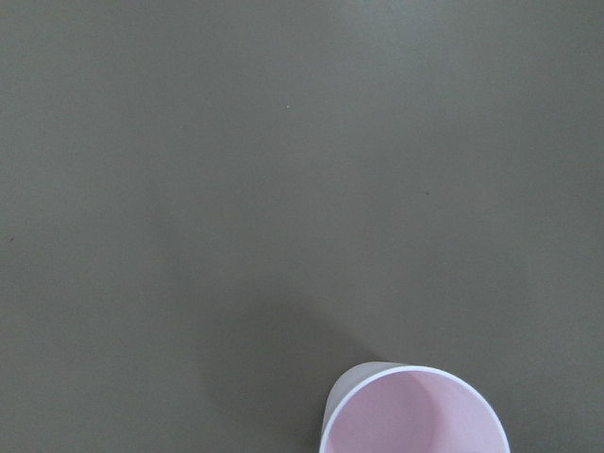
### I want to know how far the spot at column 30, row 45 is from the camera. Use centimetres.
27.7 cm from the camera.

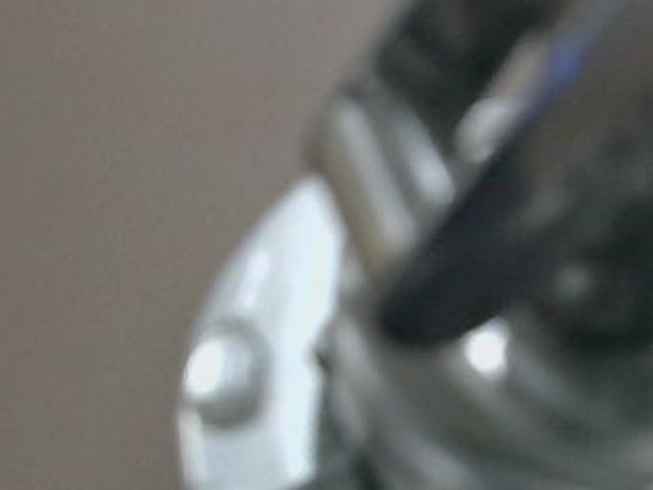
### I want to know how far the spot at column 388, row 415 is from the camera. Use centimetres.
19.3 cm from the camera.

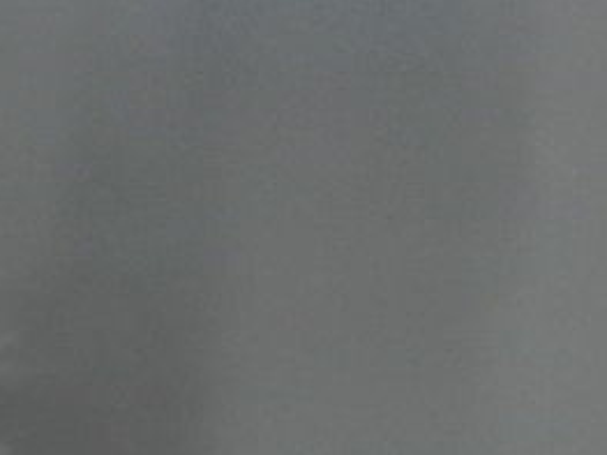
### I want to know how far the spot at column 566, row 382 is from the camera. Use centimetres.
40.8 cm from the camera.

